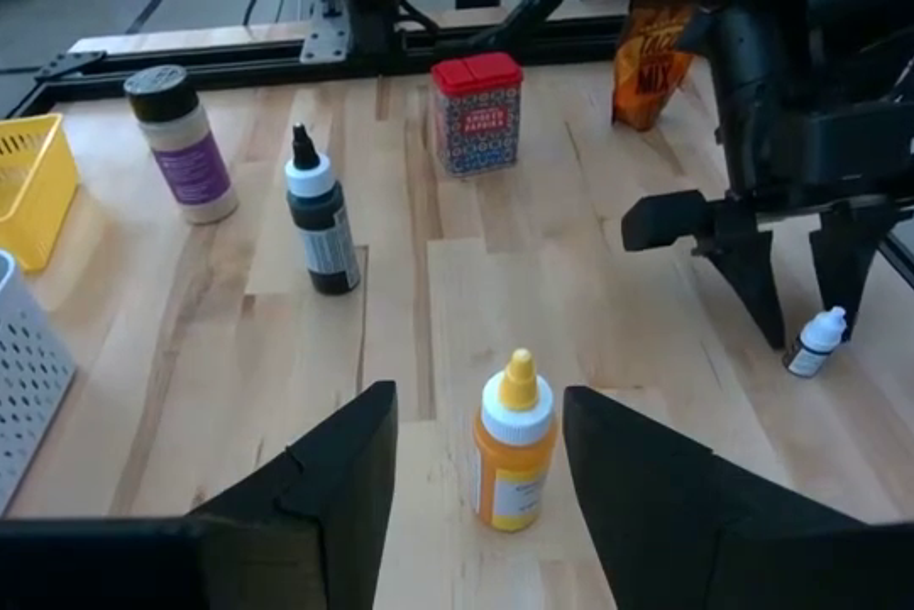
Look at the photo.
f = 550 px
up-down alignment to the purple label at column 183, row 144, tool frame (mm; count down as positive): -33
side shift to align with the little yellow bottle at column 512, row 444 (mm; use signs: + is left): -20
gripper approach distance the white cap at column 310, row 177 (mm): 229
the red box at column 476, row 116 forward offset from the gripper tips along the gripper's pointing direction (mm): 367
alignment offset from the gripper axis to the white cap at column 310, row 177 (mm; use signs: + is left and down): +81, -20
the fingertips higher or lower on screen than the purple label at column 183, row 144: lower
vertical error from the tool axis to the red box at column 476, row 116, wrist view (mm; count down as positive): -52
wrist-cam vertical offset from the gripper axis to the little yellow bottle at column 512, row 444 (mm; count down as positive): +64
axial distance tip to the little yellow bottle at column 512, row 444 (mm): 83
